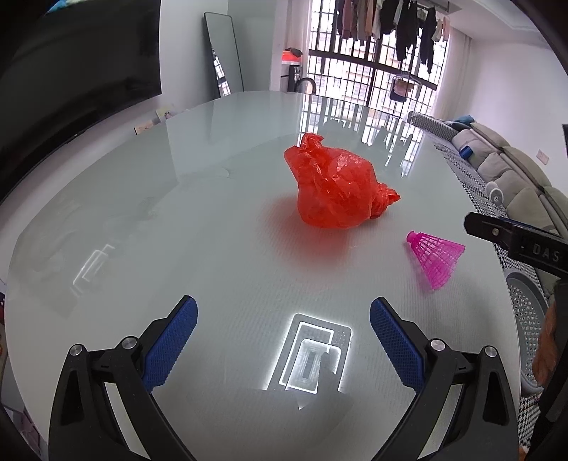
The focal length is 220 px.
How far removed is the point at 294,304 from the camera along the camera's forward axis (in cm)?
17.4

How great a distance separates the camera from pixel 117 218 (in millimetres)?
225

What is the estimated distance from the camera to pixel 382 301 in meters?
0.101

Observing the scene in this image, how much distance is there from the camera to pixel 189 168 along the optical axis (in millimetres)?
312

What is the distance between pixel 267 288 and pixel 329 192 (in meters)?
0.094

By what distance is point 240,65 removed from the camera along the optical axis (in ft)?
5.414

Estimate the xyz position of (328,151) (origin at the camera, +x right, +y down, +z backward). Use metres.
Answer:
(0.036, -0.070, -0.165)

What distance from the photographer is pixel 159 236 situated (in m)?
0.211

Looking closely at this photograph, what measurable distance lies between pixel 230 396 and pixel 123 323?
11.1 cm

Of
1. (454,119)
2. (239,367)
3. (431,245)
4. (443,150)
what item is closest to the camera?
(239,367)

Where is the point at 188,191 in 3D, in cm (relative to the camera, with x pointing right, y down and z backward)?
(-12.9, -6.3, -26.9)

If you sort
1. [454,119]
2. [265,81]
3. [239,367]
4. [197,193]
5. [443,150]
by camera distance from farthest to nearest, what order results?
1. [454,119]
2. [265,81]
3. [443,150]
4. [197,193]
5. [239,367]

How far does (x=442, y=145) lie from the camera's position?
166.0 cm

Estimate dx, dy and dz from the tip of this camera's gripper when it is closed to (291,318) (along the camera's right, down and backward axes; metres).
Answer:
(0.006, 0.030, -0.034)

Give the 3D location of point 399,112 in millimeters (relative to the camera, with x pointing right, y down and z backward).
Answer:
(1977, -2137, -2893)

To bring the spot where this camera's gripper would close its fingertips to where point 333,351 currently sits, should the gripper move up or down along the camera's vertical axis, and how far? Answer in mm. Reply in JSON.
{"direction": "down", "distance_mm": 52}

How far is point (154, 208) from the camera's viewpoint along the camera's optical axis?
242 millimetres

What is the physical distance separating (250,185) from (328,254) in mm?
143

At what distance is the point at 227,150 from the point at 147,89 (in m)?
1.267

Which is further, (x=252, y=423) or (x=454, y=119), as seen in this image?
(x=454, y=119)

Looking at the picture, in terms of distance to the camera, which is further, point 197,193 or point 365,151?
point 365,151

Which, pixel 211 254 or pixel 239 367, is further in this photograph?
pixel 211 254

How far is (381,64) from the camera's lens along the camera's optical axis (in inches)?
95.95

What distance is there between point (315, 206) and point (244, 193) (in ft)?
0.376

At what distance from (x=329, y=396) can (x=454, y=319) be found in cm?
15.3

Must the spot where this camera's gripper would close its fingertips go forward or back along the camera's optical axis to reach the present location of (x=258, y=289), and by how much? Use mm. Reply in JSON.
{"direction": "forward", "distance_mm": 50}

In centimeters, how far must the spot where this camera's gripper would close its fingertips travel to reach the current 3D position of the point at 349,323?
7.3
